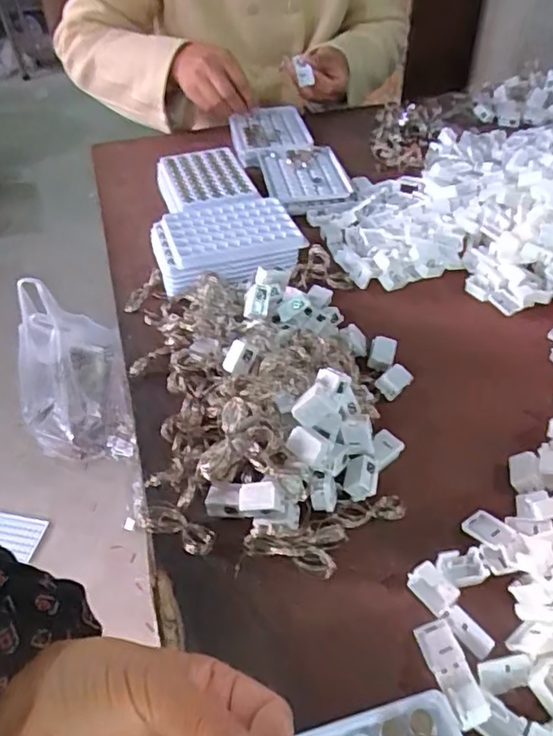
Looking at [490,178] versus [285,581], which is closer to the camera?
[285,581]

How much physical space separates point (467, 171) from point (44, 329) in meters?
0.89

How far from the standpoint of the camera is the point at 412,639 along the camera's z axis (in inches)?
12.86

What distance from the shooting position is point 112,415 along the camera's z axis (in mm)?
1287

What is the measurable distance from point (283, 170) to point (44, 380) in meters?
0.87

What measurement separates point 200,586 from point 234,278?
0.896ft

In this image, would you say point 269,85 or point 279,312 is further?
point 269,85

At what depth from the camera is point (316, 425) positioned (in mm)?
385

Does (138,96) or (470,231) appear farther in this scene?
(138,96)

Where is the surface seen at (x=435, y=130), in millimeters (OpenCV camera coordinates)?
(207, -310, 754)

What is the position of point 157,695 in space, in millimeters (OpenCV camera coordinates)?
(-45, 126, 222)

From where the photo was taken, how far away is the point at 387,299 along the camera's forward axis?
0.54m

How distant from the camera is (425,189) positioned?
661 millimetres

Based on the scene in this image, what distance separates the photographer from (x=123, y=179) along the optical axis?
675 mm

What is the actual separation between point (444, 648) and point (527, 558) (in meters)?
0.07

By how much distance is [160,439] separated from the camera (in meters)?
0.43

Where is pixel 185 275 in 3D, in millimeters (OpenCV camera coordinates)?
(-83, -84, 528)

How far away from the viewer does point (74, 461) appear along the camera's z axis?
1305 mm

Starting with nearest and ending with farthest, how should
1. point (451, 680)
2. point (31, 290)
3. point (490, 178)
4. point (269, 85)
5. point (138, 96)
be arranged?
point (451, 680)
point (490, 178)
point (138, 96)
point (269, 85)
point (31, 290)

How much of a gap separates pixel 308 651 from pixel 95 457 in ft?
3.46

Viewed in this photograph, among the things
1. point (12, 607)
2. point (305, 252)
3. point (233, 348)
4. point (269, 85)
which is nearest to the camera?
point (12, 607)

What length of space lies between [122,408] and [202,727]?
114.0 cm

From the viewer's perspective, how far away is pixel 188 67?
741 millimetres
